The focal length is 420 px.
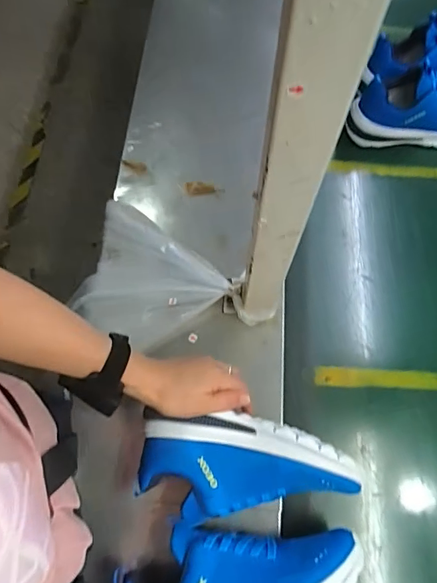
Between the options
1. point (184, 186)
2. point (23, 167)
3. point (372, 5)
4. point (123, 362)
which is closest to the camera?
point (372, 5)

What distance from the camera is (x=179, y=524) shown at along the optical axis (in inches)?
18.40

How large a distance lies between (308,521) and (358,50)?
1.783 feet

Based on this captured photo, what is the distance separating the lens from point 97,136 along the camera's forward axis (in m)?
1.603

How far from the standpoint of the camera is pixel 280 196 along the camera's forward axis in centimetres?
30.1

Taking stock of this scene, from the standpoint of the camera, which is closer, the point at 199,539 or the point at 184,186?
the point at 199,539

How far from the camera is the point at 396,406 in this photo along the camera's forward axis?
579mm

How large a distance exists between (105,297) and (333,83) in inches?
17.36

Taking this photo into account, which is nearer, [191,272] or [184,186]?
[191,272]

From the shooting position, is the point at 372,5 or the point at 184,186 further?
the point at 184,186

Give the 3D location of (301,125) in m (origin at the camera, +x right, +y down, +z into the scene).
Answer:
(0.046, -0.093, 0.230)

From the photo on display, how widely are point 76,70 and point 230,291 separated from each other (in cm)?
144.5

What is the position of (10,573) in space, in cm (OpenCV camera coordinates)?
(-11.3, 15.3, 24.3)

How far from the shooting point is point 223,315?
0.587 m

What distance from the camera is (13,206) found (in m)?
1.443

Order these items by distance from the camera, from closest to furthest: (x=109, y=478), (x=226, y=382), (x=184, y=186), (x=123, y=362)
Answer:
(x=123, y=362) → (x=226, y=382) → (x=109, y=478) → (x=184, y=186)

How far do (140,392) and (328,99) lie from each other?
1.071 feet

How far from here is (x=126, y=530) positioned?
51.5cm

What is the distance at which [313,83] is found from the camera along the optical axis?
0.200 meters

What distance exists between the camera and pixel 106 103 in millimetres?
1636

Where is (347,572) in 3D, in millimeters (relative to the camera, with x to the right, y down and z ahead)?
(125, 270, 419)

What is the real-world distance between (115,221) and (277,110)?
451 millimetres

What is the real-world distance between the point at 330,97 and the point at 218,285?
38.2cm
